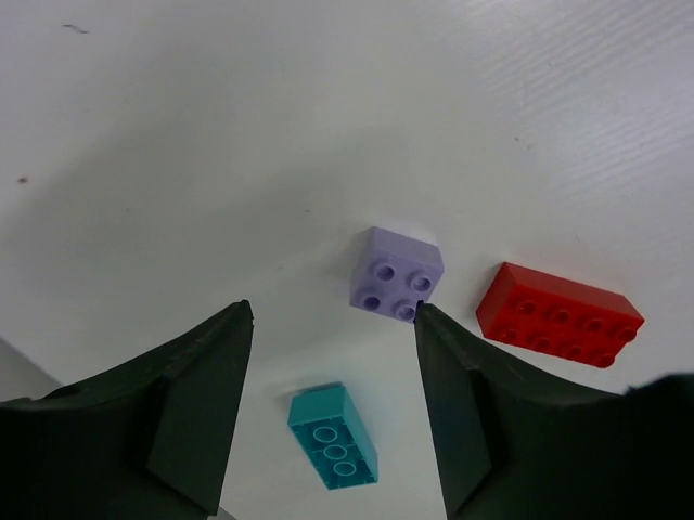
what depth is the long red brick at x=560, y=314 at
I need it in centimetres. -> 18.4
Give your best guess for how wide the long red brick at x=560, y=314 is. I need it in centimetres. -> 3.5
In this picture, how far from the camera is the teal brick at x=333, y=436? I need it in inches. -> 9.0
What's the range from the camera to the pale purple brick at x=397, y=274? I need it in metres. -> 0.174
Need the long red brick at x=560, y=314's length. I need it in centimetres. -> 6.7
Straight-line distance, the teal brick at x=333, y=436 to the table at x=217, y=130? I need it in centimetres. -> 16.4
